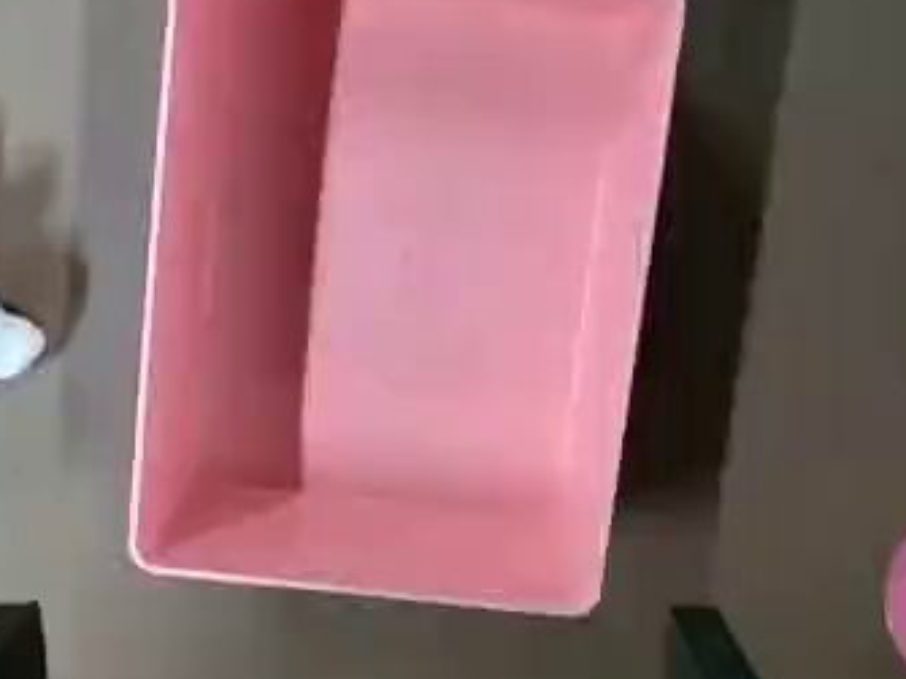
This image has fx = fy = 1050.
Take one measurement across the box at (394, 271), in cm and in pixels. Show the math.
Physical span: about 24.5 cm
Endpoints: (149, 246), (639, 296)
Span in pixels = sqrt((639 - 149)^2 + (296 - 246)^2) = 493 px
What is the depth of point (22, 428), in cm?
62.6
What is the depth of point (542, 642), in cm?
63.6
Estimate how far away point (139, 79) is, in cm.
59.6
